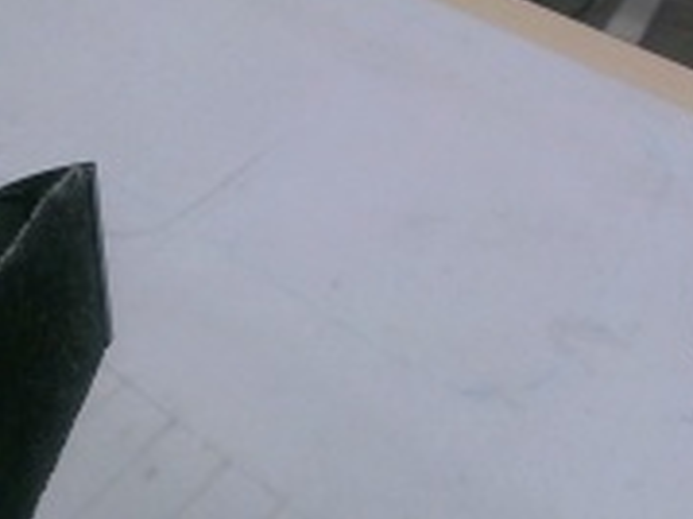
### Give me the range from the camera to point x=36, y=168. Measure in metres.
0.303 metres

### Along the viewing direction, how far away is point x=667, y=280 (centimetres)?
30.6 centimetres

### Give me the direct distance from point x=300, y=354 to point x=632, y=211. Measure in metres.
0.150 metres

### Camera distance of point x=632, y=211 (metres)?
0.330 metres

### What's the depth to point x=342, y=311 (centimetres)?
27.7 centimetres

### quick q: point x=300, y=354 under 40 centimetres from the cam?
Yes

